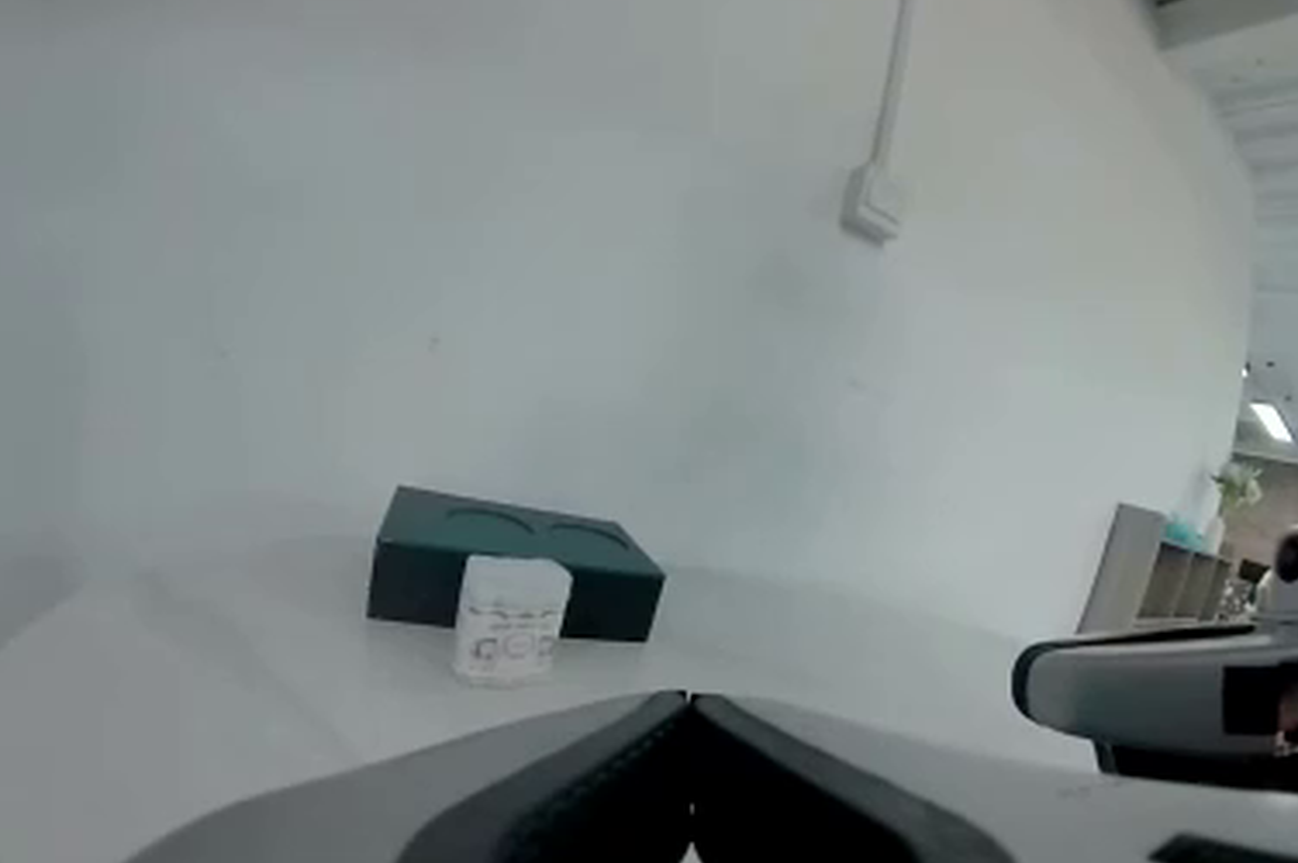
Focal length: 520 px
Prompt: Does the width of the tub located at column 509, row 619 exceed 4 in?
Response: No.

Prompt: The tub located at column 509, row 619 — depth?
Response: 32.0 cm.

